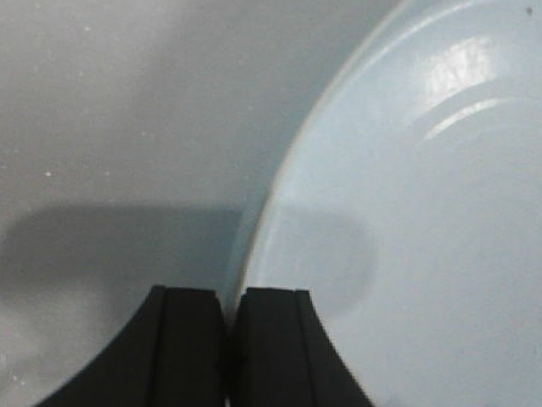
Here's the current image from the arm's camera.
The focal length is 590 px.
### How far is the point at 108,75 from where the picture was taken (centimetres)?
The depth of the point at 108,75 is 12.4 cm.

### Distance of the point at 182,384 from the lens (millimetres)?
The point at 182,384 has a depth from the camera of 85 mm.

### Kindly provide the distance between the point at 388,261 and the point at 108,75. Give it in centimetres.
The segment joining the point at 388,261 and the point at 108,75 has a length of 8.4 cm.

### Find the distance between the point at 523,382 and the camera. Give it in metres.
The point at 523,382 appears at a camera distance of 0.193 m.

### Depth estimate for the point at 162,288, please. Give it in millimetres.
Measured from the camera, the point at 162,288 is 111 mm away.

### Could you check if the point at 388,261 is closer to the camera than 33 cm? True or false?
True.

